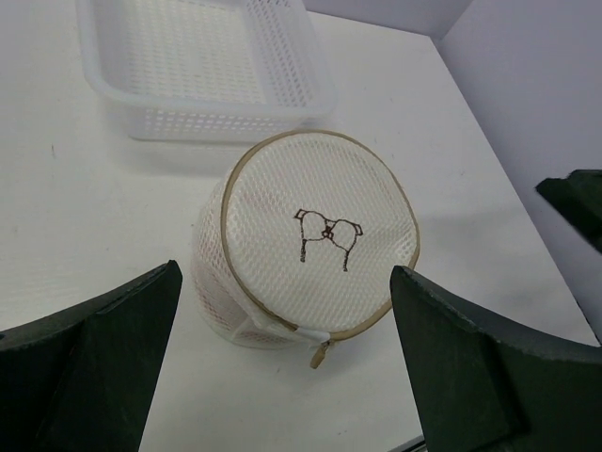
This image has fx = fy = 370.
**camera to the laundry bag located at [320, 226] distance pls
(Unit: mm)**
The laundry bag located at [320, 226] sits about 275mm away.

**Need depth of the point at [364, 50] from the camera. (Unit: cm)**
Approximately 70.1cm.

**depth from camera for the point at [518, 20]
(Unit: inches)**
About 27.6in.

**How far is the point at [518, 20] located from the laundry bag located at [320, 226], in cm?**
Close to 71.2cm.

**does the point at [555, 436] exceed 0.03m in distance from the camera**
Yep.

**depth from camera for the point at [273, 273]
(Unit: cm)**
Roughly 25.7cm.

